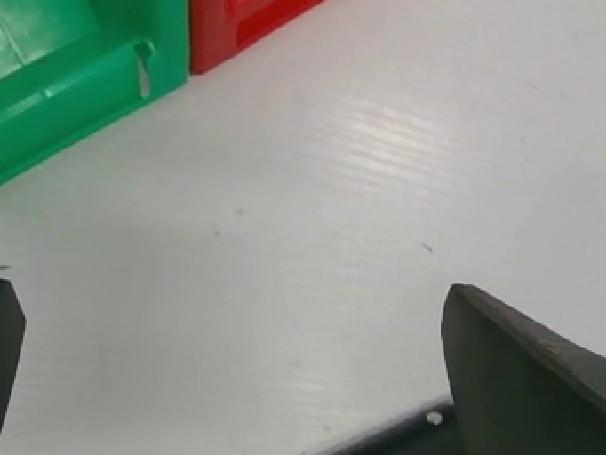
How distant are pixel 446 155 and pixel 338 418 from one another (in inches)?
4.74

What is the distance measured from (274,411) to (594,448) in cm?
23.8

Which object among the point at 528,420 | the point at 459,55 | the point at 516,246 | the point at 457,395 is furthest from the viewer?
the point at 516,246

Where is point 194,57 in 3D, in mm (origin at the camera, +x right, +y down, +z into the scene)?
(-34, -53, 239)

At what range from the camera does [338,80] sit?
30.2 centimetres

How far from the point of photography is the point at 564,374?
97mm

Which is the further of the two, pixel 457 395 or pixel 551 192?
pixel 551 192

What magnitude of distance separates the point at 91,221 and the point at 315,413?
0.411ft

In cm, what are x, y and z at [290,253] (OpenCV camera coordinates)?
(-0.5, 1.0, 30.4)

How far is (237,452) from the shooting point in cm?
30.8

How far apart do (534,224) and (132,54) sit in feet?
0.703

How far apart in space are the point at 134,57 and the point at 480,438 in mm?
151

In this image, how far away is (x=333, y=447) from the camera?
33.0cm

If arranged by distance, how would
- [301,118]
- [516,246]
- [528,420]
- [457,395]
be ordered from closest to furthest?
[528,420], [457,395], [301,118], [516,246]

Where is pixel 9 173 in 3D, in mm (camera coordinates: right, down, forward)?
(-86, -16, 221)

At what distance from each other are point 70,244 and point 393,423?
6.50 inches

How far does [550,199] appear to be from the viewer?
36.4cm

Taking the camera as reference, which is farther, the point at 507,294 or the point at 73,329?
the point at 507,294

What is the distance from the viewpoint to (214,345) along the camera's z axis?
0.968 feet

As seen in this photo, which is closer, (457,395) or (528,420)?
(528,420)

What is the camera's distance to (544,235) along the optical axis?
36.6 cm

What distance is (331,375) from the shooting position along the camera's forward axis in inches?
12.70

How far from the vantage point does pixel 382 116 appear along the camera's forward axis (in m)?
0.314
